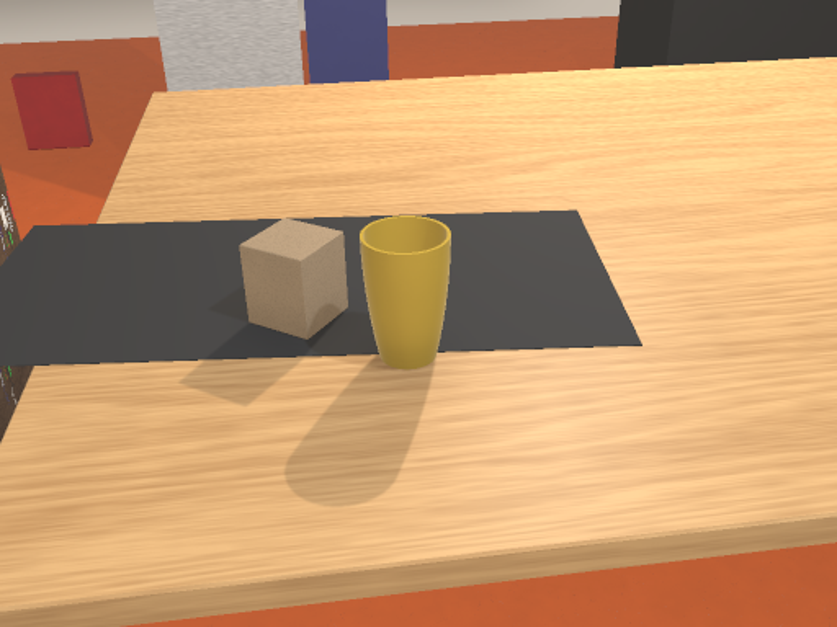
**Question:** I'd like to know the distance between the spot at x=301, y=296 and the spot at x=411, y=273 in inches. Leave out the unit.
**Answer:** 5.0

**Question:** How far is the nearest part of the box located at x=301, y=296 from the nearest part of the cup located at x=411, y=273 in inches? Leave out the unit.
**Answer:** 2.2

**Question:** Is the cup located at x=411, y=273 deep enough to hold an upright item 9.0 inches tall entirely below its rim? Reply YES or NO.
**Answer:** NO

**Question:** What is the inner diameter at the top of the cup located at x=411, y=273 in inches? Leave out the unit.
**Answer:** 2.7

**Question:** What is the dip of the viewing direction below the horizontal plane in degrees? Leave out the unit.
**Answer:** 30

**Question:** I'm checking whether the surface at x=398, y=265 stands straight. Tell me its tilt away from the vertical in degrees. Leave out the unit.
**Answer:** 1

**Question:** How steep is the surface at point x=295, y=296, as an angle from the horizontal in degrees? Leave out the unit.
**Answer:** 90

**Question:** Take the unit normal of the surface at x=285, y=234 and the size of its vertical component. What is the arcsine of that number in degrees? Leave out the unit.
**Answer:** 90

